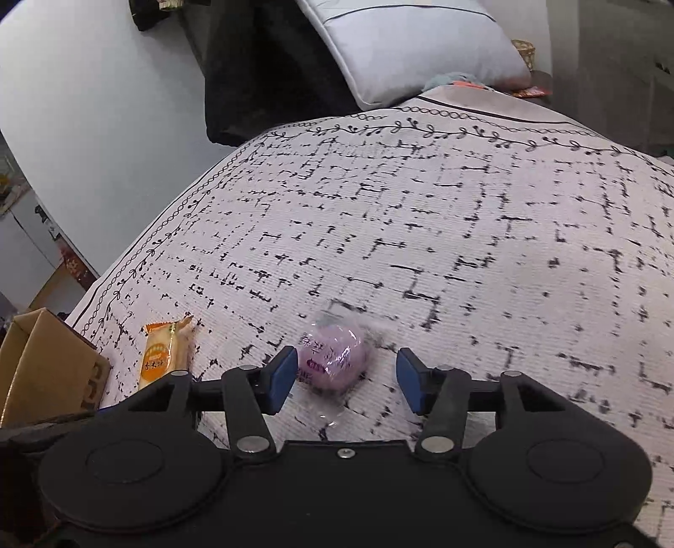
Operator: At what distance from the camera does the spot at pixel (232, 35) appear?
Robot: The camera is separated from the spot at pixel (232, 35) by 0.353 meters.
Operator: At what distance from the camera does the dark cloth seen at (261, 72) appear?
Robot: The camera is separated from the dark cloth seen at (261, 72) by 0.395 meters.
Operator: At what distance from the camera does the pale grey pillow seen at (417, 47) appear?
Robot: The camera is separated from the pale grey pillow seen at (417, 47) by 0.350 meters.
